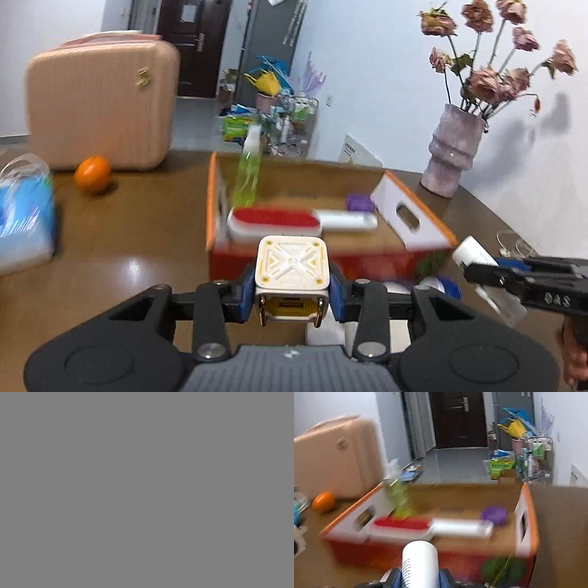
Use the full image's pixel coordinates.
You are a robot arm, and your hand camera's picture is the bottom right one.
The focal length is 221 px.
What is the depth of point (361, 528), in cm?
43.3
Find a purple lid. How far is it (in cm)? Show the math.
Pixel: (494, 515)
Opposite edges: (480, 513), (507, 518)
Size in pixels = sqrt((507 - 480)**2 + (518 - 513)**2) = 27 px
Actual size ~ 5.4 cm
Distance = focal length * actual size / size in pixels = 221 * 5.4 / 27 = 44.2 cm
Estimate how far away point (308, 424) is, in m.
2.91
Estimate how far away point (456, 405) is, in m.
4.19
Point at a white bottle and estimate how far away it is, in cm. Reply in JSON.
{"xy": [420, 574], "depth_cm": 12.9}
